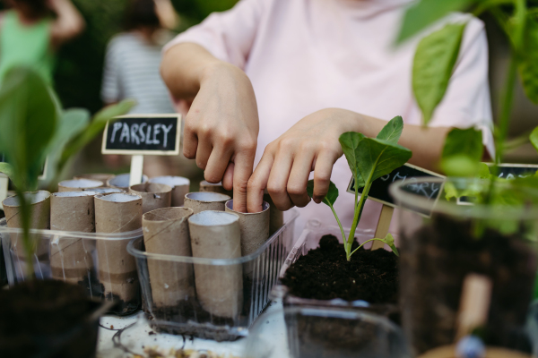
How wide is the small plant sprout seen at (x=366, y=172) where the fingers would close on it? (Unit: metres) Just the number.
0.062

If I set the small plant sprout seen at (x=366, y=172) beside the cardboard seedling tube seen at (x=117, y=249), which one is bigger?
small plant sprout

